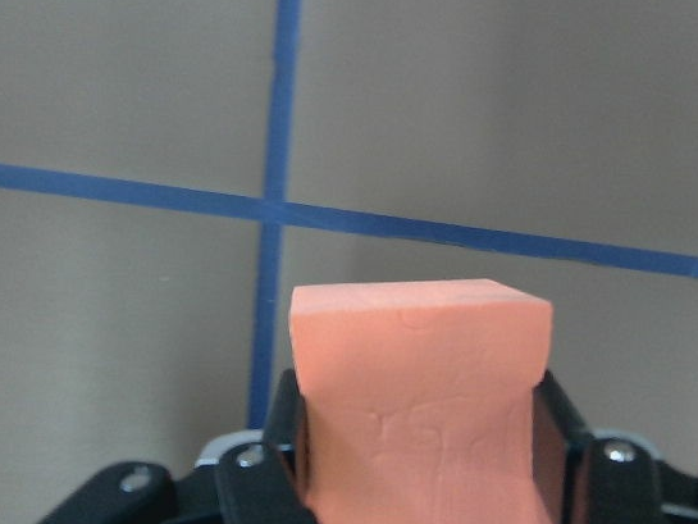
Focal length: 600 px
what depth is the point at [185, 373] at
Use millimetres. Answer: 265 mm.
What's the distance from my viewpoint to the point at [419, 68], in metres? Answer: 0.26 m.
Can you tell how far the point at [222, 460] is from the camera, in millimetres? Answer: 109 mm.
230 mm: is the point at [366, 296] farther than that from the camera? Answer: No.
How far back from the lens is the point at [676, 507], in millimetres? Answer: 96 mm.
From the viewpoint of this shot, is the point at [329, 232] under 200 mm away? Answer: No.
